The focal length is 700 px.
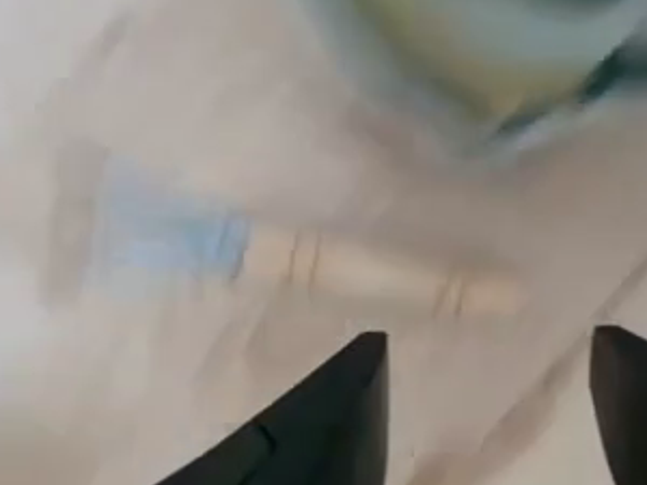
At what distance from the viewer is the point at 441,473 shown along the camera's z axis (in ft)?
0.793

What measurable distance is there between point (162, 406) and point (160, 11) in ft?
0.436

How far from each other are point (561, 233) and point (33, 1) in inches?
7.72

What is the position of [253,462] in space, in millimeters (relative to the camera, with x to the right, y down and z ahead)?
(-6, 21, 67)

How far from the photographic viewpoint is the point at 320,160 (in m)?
0.243

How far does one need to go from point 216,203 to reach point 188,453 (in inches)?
3.34

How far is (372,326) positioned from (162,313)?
0.231 ft

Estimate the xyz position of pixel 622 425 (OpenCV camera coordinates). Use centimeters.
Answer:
(4.0, 2.5, 8.9)

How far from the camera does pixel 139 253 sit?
24.4cm

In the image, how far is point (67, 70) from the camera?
244 millimetres

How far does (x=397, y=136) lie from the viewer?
0.795 ft

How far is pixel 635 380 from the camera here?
0.082 meters

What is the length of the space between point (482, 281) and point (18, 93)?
0.168 metres

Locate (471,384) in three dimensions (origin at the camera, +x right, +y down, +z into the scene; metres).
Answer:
(0.052, 0.050, 0.241)

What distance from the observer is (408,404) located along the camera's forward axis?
0.794ft

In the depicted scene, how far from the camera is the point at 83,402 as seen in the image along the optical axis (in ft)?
0.803

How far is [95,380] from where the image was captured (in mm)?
245

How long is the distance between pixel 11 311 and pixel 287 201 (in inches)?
3.82
